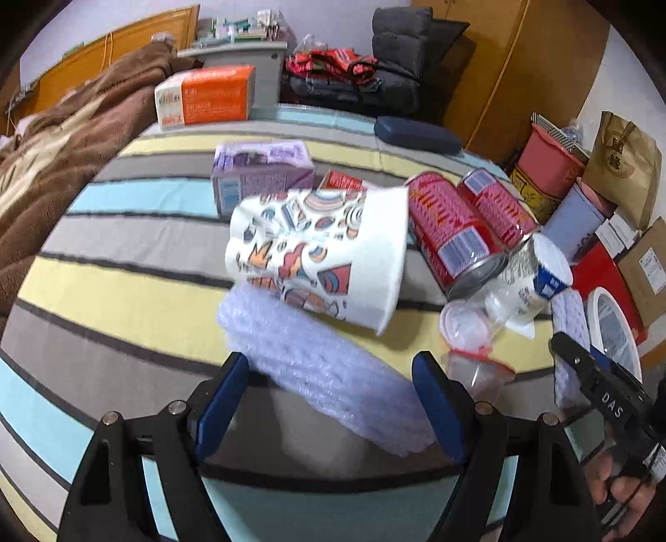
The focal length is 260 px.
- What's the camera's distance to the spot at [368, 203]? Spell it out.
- Ten centimetres
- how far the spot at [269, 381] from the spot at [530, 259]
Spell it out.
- Eighteen centimetres
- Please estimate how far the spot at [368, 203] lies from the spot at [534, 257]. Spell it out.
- Thirteen centimetres
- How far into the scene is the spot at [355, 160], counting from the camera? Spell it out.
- Twenty-four centimetres
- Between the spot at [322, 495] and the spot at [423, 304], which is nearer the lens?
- The spot at [322, 495]
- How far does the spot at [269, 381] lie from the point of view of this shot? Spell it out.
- Twelve centimetres
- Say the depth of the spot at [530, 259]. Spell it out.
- Fourteen centimetres
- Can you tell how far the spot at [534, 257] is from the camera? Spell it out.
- Thirteen centimetres
